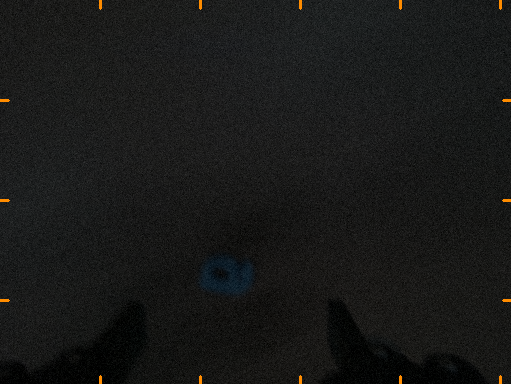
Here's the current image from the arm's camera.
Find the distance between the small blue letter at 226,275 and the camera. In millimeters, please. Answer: 206
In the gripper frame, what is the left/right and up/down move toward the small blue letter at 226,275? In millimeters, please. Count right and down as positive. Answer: [-9, 0]
